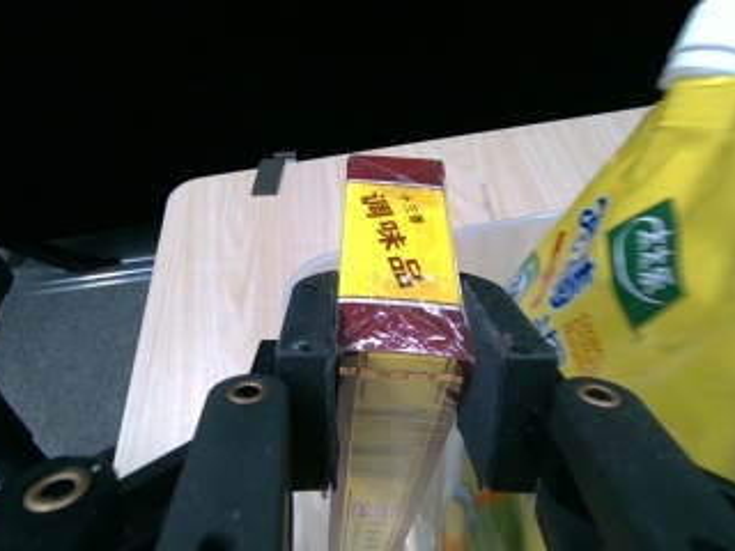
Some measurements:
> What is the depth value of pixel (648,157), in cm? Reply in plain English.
The camera is separated from pixel (648,157) by 13.2 cm.
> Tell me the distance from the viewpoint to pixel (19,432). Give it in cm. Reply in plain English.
The z-distance from the camera to pixel (19,432) is 44.1 cm.
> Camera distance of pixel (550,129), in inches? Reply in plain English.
From the viewpoint of this photo, pixel (550,129) is 16.6 in away.
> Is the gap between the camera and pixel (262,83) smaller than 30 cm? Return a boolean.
false
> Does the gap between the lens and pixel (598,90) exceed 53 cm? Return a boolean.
true
